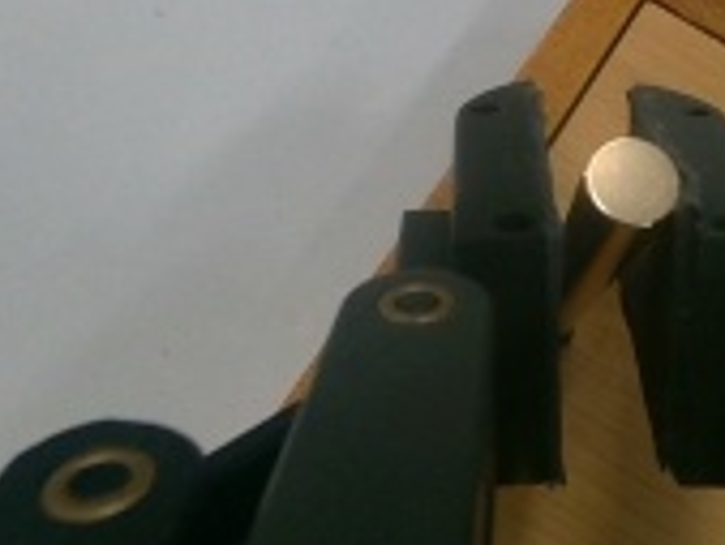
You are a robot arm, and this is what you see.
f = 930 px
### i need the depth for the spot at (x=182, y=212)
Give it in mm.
133 millimetres.

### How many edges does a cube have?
12 edges

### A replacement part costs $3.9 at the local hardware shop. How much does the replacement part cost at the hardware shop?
The replacement part costs $3.9.

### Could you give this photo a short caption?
Gripper fingers around a metal peg

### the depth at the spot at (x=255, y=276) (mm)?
130 millimetres.

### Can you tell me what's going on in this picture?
A black robotic gripper has its two fingers on either side of a shiny metal peg above a wooden surface, with a plain pale area to the left.

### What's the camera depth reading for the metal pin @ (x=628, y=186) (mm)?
82 millimetres.

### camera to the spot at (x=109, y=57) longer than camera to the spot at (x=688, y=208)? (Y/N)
Y.

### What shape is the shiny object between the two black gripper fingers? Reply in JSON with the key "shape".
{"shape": "cylinder"}

